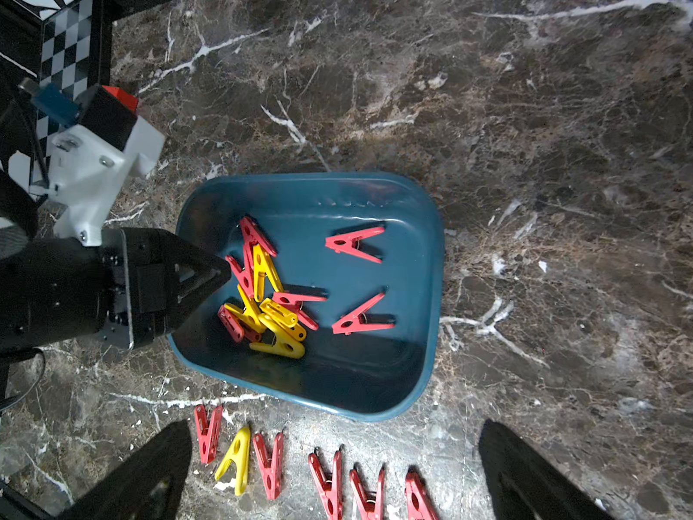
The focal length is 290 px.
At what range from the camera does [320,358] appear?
279 millimetres

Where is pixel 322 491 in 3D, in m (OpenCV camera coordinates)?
(-0.022, 0.195, 0.258)

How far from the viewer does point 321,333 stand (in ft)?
0.93

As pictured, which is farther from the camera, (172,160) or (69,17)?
(69,17)

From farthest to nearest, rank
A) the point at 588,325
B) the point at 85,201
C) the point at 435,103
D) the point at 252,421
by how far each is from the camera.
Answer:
the point at 252,421 → the point at 435,103 → the point at 588,325 → the point at 85,201

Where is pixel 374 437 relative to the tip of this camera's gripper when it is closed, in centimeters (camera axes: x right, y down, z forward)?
(2.8, 9.6, 16.7)

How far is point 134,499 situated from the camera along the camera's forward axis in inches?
2.55

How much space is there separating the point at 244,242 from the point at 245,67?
20.3cm

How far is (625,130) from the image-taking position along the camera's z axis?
228 mm

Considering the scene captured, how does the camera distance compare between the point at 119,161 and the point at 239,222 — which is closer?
the point at 119,161

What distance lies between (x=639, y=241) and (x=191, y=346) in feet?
1.23

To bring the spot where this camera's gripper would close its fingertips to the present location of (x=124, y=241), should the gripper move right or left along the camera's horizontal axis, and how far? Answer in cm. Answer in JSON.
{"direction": "left", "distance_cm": 11.9}

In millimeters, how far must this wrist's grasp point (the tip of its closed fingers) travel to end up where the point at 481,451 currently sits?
48

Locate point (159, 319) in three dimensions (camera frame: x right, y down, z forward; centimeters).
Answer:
(-11.8, 3.5, 17.6)

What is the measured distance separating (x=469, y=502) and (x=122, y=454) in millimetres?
409

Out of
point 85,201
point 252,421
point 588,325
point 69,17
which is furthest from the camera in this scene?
point 69,17

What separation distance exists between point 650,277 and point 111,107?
14.69 inches

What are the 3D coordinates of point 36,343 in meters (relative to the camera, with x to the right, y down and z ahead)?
(-0.161, 0.040, 0.142)

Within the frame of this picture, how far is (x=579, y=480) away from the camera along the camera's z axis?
213mm

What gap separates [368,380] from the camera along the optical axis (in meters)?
0.25

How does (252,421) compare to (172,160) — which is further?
(172,160)

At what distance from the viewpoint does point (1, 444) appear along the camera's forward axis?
0.44 metres

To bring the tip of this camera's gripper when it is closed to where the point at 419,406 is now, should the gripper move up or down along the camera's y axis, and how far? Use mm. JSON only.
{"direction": "down", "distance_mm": 65}

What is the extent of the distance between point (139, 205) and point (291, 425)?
0.34 meters

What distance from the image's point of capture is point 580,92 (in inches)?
9.45

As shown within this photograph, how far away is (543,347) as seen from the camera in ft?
0.75

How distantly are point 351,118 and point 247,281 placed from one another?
0.19m
